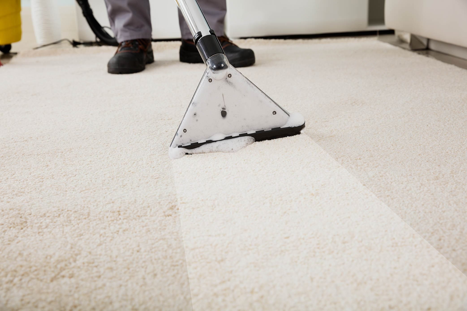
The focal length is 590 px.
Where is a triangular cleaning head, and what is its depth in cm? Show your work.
Location: (229, 114)
Edges: (182, 120), (300, 115)
Size in the image = sqrt((300 - 182)^2 + (120 - 115)^2) = 118 px
Physical size: about 26.5 cm
Distance from the camera = focal length * physical size / size in the image = 590 * 26.5 / 118 = 132.5 cm
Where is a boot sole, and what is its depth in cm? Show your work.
Location: (130, 69)
Edges: (108, 73), (153, 60)
Size in the image = sqrt((153 - 108)^2 + (73 - 60)^2) = 47 px
Physical size: about 16.2 cm
Distance from the camera = focal length * physical size / size in the image = 590 * 16.2 / 47 = 203.4 cm
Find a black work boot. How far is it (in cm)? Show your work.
Location: (228, 49)
Edges: (179, 50), (253, 55)
Size in the image = sqrt((253 - 179)^2 + (55 - 50)^2) = 74 px
Physical size: about 26.7 cm
Distance from the camera = focal length * physical size / size in the image = 590 * 26.7 / 74 = 212.9 cm
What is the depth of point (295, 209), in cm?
114.3
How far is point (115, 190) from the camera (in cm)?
120.8
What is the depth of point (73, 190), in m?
1.212
